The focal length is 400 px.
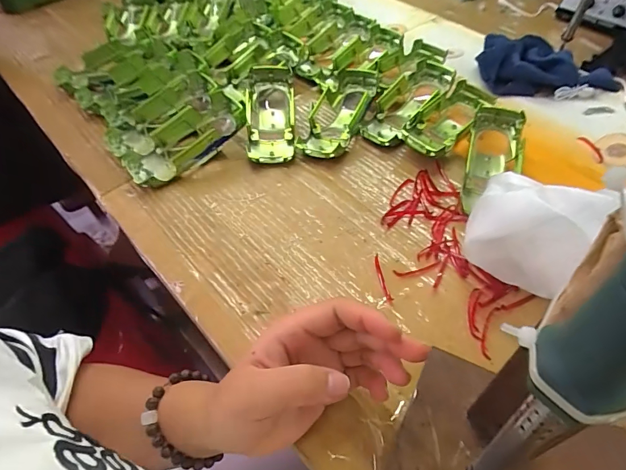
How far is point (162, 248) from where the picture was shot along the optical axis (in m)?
0.374

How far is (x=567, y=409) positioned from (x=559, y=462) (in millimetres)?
181

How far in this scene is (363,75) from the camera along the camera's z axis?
47.4 cm

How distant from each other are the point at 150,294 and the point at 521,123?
97.3 cm

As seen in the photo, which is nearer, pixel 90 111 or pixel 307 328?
pixel 307 328

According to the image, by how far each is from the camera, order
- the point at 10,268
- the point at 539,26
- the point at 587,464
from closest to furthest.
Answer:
1. the point at 587,464
2. the point at 539,26
3. the point at 10,268

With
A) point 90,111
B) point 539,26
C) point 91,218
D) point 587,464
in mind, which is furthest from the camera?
point 91,218

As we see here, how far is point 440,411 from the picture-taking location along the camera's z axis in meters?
0.261

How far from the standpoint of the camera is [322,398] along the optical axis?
20.6 cm

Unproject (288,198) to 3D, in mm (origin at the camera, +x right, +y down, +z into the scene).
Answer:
(-23, -36, 407)

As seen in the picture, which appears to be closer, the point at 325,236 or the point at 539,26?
the point at 325,236

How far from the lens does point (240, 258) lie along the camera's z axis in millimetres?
361

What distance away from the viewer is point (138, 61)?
558 mm

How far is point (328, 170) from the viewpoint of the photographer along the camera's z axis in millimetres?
430

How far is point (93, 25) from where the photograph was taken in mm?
726

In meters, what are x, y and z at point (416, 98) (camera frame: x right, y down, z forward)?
(0.125, -0.164, 0.469)

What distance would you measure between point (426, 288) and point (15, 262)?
29.63 inches

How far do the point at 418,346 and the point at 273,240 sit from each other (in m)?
0.191

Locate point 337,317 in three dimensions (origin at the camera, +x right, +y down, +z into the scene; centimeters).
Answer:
(1.5, 4.8, 23.2)

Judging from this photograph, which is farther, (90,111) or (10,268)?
(10,268)

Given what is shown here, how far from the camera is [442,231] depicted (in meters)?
0.362

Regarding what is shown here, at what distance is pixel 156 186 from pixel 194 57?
0.731 ft

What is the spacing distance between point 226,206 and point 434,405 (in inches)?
10.31
